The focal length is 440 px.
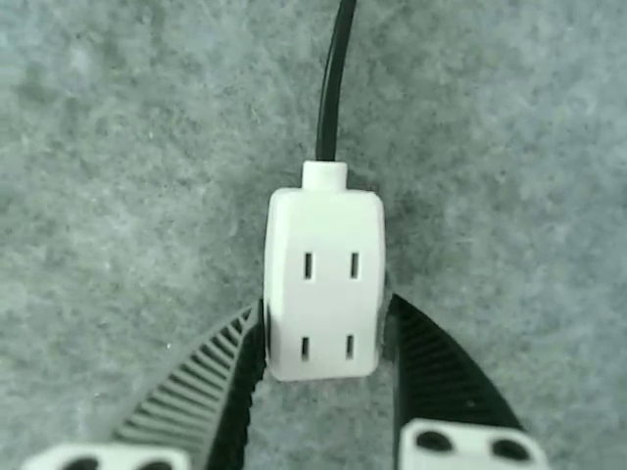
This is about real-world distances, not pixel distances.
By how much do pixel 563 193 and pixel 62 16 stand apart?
149 mm

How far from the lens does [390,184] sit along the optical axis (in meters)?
0.13

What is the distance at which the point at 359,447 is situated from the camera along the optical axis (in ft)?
0.47

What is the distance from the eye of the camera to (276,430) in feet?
0.45

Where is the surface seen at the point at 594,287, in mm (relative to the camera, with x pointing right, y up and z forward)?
(91, -17, 143)

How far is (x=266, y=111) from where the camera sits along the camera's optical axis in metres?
0.12

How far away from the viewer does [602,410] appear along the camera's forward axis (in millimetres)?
151

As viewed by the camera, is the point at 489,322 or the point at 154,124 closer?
the point at 154,124

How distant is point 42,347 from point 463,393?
4.36 inches

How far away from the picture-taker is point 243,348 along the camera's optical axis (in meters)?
0.10

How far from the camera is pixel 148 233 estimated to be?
0.401ft

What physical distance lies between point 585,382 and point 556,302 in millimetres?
32

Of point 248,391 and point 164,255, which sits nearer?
point 248,391

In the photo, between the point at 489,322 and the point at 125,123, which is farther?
the point at 489,322

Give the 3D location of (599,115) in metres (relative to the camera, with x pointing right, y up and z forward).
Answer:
(0.087, 0.036, 0.134)

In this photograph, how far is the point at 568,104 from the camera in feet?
0.43

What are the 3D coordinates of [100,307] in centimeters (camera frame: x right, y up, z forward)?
(-5.9, -2.0, 12.4)

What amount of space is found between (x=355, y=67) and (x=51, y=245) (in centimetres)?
9.6

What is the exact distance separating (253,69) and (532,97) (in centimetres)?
8.2

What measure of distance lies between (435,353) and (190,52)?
0.318 feet

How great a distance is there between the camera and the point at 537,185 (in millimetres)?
135
